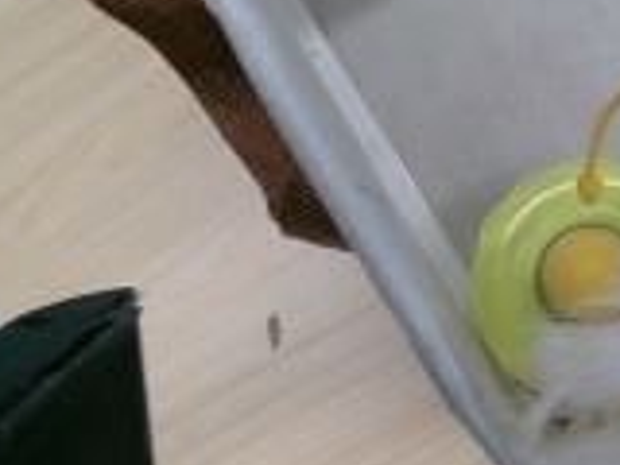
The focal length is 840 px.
Relative to the camera, is pixel (x=583, y=222) nearer than pixel (x=470, y=230)? (Y/N) -> Y.
What is the distance between the yellow feather toy at (x=618, y=269) and pixel (x=44, y=125), measured point to point in centimeters? -> Approximately 28.4 cm.
What's the range from the camera to pixel (x=44, y=125) in centimeters? -> Approximately 42.7 cm.
